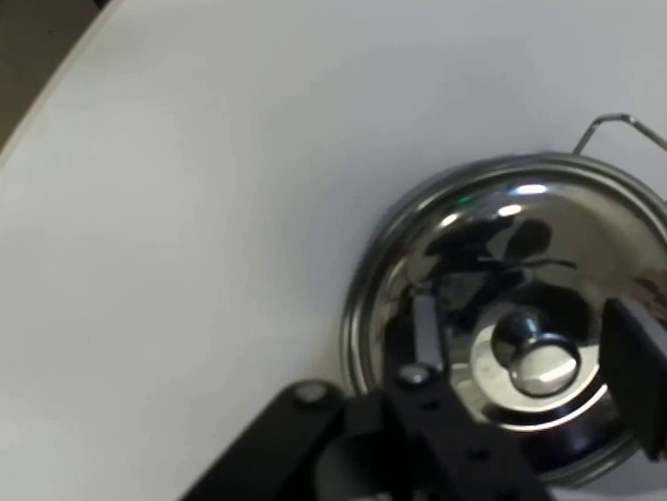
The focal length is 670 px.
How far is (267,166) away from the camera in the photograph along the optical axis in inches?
8.20

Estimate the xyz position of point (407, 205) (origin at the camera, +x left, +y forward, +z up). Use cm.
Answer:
(-2.2, 20.2, 1.3)

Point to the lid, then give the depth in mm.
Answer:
(536, 275), 199 mm

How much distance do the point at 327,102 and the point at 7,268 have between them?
0.359 ft

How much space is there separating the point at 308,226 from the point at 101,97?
0.070 metres

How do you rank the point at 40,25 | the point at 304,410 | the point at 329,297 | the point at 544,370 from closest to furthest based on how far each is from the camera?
the point at 304,410 < the point at 544,370 < the point at 329,297 < the point at 40,25

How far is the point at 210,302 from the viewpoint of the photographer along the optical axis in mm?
220

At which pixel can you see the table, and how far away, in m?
(141, 302), 0.219 m

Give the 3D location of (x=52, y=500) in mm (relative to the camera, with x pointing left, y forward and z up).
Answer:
(94, 238, -85)

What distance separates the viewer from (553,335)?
0.647ft

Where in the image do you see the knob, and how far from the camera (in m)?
(545, 369), 0.197 m

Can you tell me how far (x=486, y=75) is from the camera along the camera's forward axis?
201mm

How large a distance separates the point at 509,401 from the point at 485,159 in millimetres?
76

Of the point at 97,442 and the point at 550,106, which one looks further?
the point at 97,442

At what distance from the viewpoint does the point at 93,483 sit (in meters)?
0.236

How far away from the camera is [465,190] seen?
0.198 meters

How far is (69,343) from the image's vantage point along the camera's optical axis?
223 millimetres

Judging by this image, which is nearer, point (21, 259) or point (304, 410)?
point (304, 410)

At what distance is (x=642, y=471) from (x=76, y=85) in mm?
225

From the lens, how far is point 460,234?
199 mm
